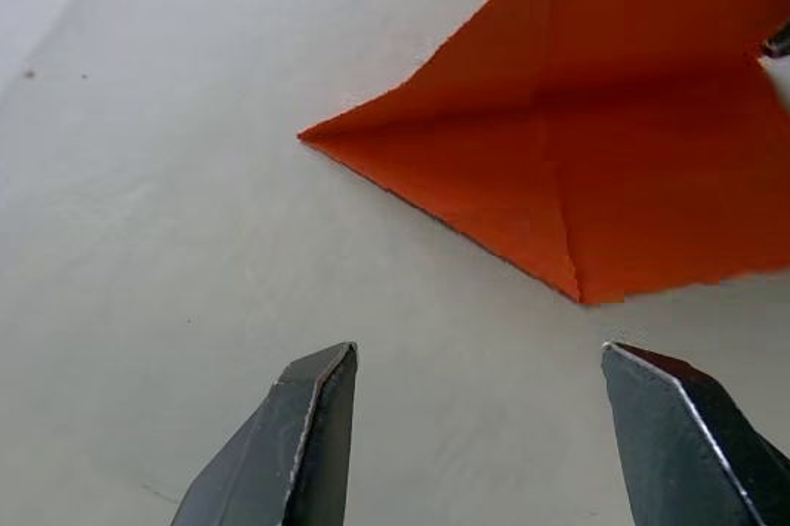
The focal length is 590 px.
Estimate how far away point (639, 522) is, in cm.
8.5
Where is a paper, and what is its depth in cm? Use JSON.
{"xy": [558, 157], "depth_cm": 18.7}
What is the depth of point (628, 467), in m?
0.090
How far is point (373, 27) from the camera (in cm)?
21.6
